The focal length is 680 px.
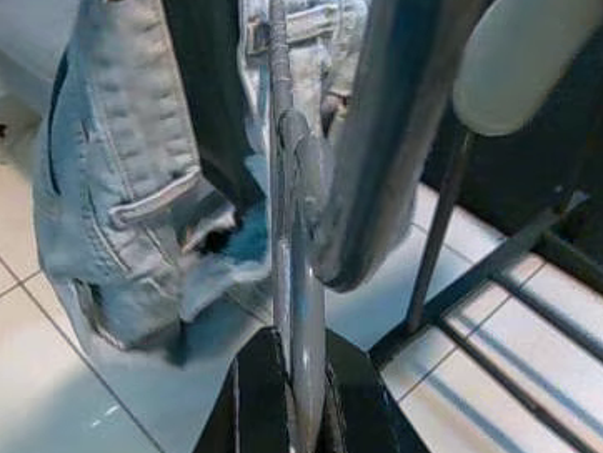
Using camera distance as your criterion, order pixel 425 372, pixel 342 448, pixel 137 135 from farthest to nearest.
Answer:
pixel 425 372 → pixel 137 135 → pixel 342 448

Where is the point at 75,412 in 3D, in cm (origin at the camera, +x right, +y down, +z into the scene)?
(-32.0, 26.3, 92.9)

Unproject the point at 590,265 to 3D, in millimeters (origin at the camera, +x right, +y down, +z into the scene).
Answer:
(426, 59, 1045)

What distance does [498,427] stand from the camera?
0.89 meters

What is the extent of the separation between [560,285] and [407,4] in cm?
105.6

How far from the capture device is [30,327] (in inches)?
40.08

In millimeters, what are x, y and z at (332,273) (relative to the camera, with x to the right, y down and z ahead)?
(3, 5, 67)

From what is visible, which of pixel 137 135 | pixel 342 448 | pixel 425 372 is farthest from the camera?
pixel 425 372

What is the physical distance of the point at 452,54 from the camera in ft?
0.23

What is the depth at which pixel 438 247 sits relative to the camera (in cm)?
73.0

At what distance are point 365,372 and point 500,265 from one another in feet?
2.84

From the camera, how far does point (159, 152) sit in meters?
0.39

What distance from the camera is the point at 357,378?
8.2 cm

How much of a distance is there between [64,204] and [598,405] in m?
0.77

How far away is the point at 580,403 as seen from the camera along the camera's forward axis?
0.91 metres

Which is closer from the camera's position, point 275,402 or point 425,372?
point 275,402

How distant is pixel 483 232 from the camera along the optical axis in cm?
112.5

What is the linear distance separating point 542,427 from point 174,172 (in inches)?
27.21

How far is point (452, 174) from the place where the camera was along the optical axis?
0.65m

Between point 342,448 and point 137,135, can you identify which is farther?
point 137,135

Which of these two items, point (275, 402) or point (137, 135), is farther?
point (137, 135)

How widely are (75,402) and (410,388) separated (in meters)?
0.47
